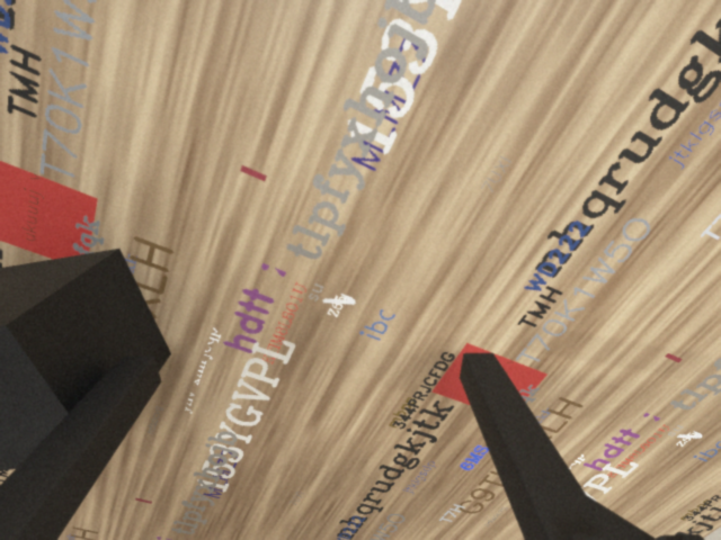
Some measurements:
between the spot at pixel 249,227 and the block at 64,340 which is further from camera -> The spot at pixel 249,227 is further.
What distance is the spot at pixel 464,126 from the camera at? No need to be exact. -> Depth: 10 centimeters.
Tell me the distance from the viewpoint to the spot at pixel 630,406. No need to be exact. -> I'd say 14 centimeters.
